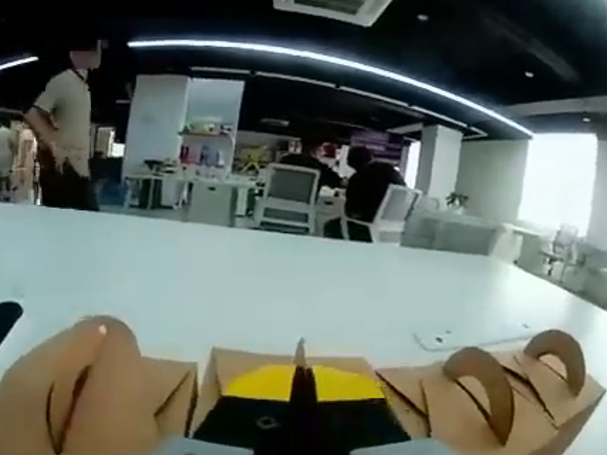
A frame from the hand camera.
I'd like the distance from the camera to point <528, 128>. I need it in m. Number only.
3.94
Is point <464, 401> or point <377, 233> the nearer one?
point <464, 401>
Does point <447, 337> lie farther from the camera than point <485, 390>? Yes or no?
Yes.
